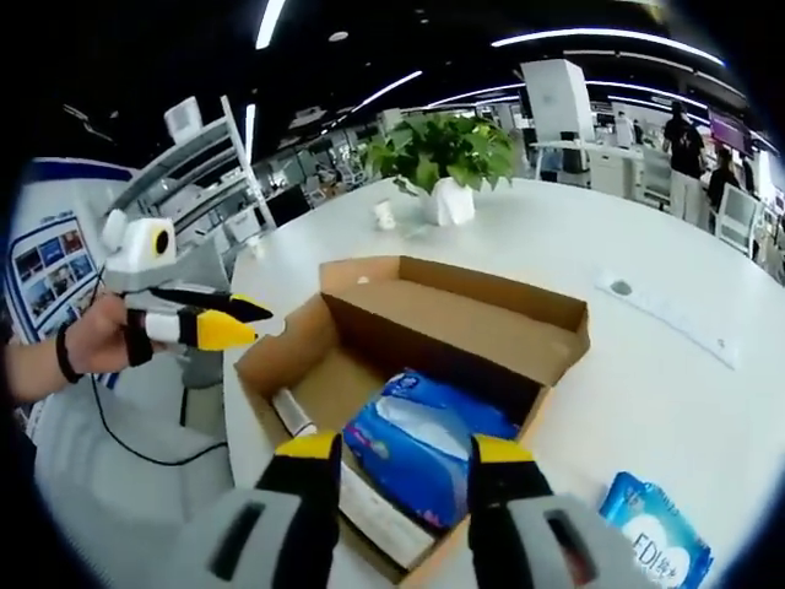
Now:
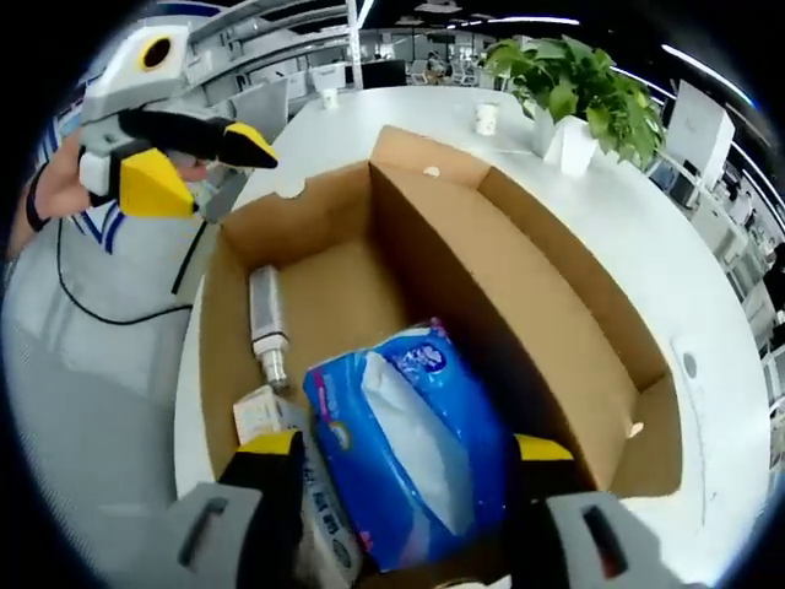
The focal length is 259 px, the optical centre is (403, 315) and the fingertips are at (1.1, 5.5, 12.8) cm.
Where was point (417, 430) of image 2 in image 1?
[425, 424]
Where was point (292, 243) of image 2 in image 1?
[291, 367]
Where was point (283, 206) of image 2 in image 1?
[277, 342]
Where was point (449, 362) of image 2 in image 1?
[422, 380]
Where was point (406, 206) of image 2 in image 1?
[358, 310]
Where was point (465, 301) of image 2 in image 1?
[423, 349]
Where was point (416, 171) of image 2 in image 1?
[354, 284]
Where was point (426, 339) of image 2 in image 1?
[404, 375]
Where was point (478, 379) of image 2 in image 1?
[446, 383]
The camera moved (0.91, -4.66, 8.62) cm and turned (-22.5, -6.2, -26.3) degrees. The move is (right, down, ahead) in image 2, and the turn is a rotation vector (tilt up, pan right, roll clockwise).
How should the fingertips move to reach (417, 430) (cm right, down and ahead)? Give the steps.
Same point in image 1: (425, 424)
Lens distortion: small
With the camera's turn undone = (425, 424) rotated by (22.5, 6.2, 26.3) degrees = (425, 325)
Shift in y = 325 - 430 = -105 px
Pixels from centre = 325 - 315 = 10 px
Depth = (focal length * move down - pixels from centre * move ahead) / shift = (259 * (-4.66) - 10 * 8.62) / (-105) = (-1206.94 - 86.2) / (-105) = -1293.14 / (-105) = 12.3 cm
Right of the camera: about 0.7 cm
Down from the camera: about 5.9 cm
From the fingertips = (right, down, depth) - fingertips = (0.7, 5.9, 12.3) - (1.1, 5.5, 12.8) = (-0.4, 0.4, -0.5) cm
Between the fingers? yes
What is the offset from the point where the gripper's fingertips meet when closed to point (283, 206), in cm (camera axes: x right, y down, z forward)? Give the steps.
Same point in image 1: (277, 342)
Lens distortion: significant, but it mostly cancels in the depth
With the camera's turn undone = (277, 342) rotated by (22.5, 6.2, 26.3) degrees = (326, 187)
Shift in x = 326 - 283 = 43 px
Pixels from centre = 326 - 403 = -77 px
Depth = (focal length * move right - pixels from centre * move ahead) / shift = (259 * 0.91 - (-77) * 8.62) / 43 = (235.69 - (-663.74)) / 43 = 899.43 / 43 = 20.9 cm
Right of the camera: about -11.3 cm
Down from the camera: about -10.2 cm
From the fingertips = (right, down, depth) - fingertips = (-11.3, -10.2, 20.9) - (1.1, 5.5, 12.8) = (-12.4, -15.7, 8.1) cm
Between the fingers? no
